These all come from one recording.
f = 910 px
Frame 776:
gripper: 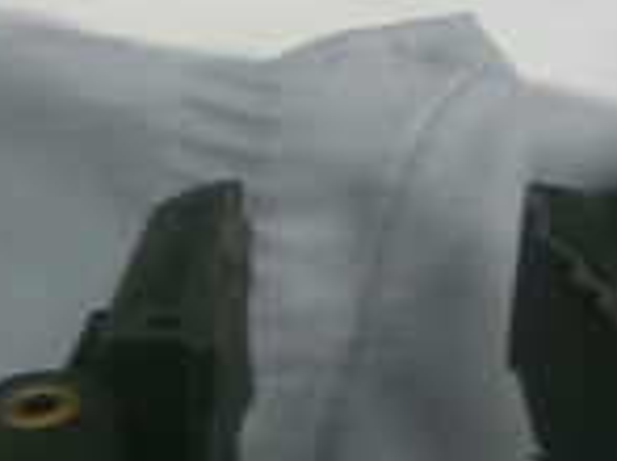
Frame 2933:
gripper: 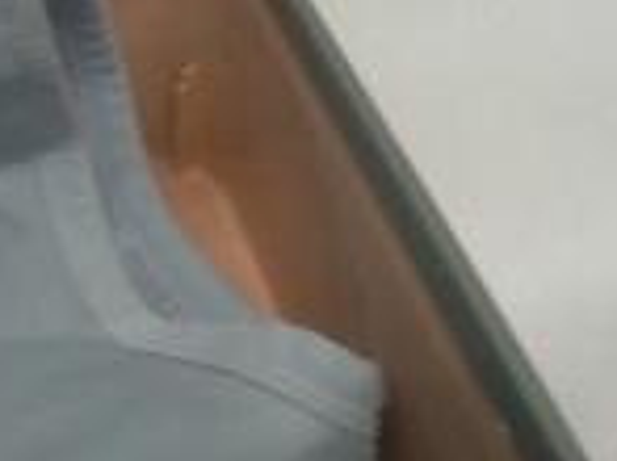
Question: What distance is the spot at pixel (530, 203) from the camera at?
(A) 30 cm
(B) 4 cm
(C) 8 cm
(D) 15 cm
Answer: (A)

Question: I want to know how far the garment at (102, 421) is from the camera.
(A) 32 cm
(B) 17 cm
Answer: (B)

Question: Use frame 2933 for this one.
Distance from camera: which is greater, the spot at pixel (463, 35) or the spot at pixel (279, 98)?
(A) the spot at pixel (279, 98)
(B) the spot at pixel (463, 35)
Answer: (B)

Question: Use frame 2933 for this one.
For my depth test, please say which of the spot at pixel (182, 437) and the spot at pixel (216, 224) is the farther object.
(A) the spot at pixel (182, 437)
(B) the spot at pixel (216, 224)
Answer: (B)

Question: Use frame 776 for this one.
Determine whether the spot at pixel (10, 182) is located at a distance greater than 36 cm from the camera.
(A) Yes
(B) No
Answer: (B)

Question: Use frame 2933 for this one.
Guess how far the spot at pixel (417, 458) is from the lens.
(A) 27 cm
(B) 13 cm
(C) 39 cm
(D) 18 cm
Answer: (D)

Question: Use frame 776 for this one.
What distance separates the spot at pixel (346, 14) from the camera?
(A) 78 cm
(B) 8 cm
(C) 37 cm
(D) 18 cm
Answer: (C)

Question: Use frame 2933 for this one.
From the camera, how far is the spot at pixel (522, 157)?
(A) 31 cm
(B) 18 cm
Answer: (A)

